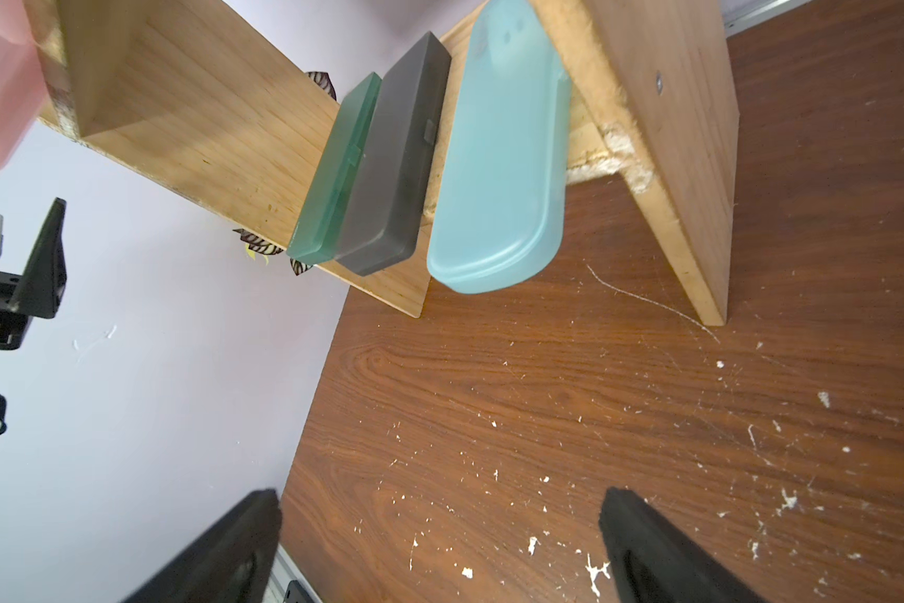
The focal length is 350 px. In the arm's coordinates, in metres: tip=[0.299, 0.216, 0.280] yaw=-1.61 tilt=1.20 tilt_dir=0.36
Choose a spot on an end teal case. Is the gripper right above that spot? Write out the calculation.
End teal case: at (498, 219)
Going straight down, the gripper lands at: (694, 541)
Offset right in the image ≈ 0.012 m (as if seen from straight overhead; perspective puts the point's pixel left of the landing spot)
Offset up in the image ≈ 0.116 m
Image right, in the arm's axes = (cos(yaw), sin(yaw)) = (cos(-1.61), sin(-1.61)) = (-0.039, -0.999)
Image up, in the arm's axes = (-sin(yaw), cos(yaw)) = (0.999, -0.039)
Move = offset right * image right + offset up * image up = 0.012 * (-0.039, -0.999) + 0.116 * (0.999, -0.039) = (0.115, -0.017) m
New position = tip + move = (0.299, 0.216) + (0.115, -0.017) = (0.414, 0.199) m
Length of the move = sqrt(0.115^2 + (-0.017)^2) = 0.116 m
Lined up (within 0.02 m)? 0.116 >= 0.02, so no
